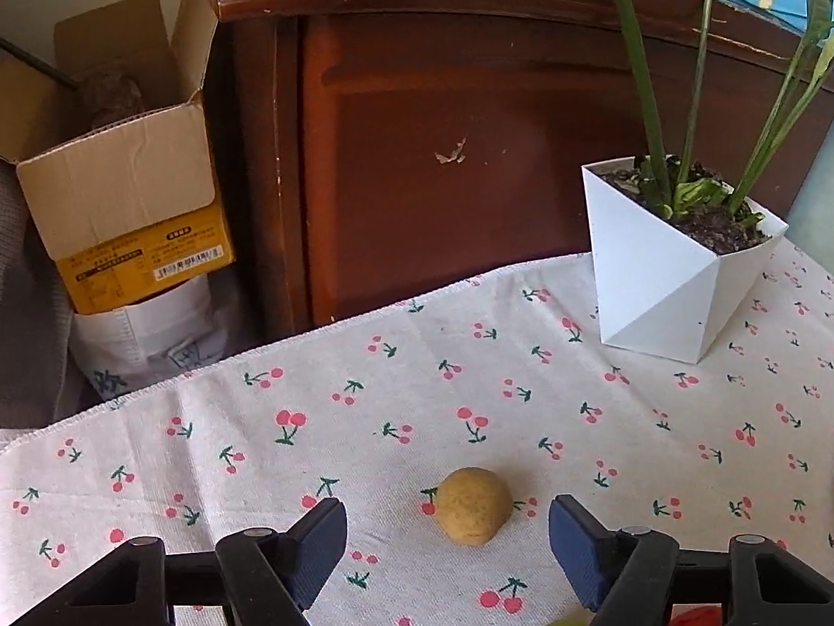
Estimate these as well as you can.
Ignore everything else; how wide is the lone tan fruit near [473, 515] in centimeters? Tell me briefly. About 2.8 centimeters.
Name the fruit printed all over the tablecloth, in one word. Cherries
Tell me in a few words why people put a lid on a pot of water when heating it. So it boils faster
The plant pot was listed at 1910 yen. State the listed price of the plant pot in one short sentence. The plant pot was listed at 1910 yen.
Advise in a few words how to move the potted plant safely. Keep it upright, holding the pot
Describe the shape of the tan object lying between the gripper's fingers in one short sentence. It is round, like a small ball.
